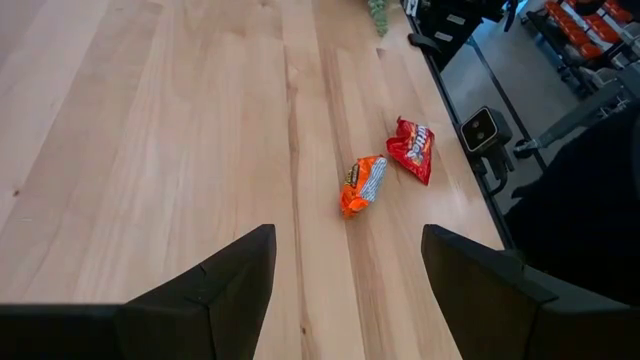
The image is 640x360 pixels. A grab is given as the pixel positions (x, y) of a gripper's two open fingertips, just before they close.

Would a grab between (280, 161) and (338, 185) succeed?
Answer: No

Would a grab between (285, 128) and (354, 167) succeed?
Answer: No

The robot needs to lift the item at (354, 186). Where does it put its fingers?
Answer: [[333, 177], [382, 204]]

